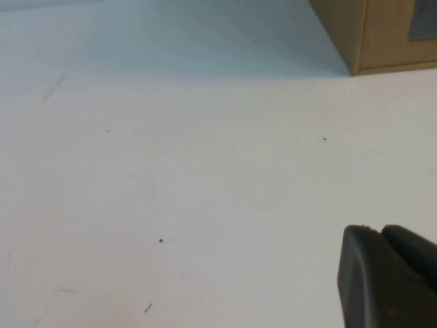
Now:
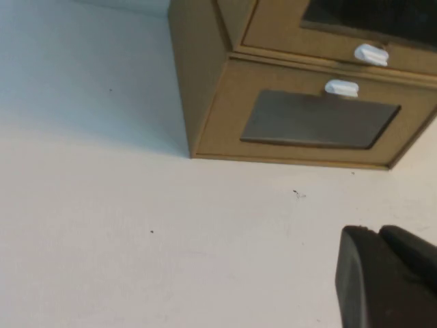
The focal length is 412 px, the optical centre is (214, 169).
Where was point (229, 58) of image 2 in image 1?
out of view
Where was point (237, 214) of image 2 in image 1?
[424, 114]
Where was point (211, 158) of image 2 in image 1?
[377, 73]
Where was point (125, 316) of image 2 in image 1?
[319, 208]
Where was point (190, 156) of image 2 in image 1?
[352, 75]
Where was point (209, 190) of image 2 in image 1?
[382, 98]
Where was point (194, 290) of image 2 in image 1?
[392, 182]
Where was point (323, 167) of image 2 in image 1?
out of view
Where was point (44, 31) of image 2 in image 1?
[188, 16]
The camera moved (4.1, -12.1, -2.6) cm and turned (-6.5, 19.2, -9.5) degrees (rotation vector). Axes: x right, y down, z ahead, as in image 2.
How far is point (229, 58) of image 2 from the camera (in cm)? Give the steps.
Match in image 1: out of view, so can't triangulate
Depth by eye ≈ 38.9 cm
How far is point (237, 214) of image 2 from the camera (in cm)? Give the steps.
Match in image 1: (424, 114)
Lens distortion: small
Corrected for the turn = (424, 114) rotated by (6.5, -19.2, 9.5) degrees = (282, 95)
Disparity in y = 95 - 214 = -119 px
Pixels from centre = 95 - 169 = -74 px
Depth = (focal length * move down - pixels from centre * move ahead) / disparity = (412 * (-12.1) - (-74) * (-2.6)) / (-119) = (-4985.2 - 192.4) / (-119) = -5177.6 / (-119) = 43.5 cm
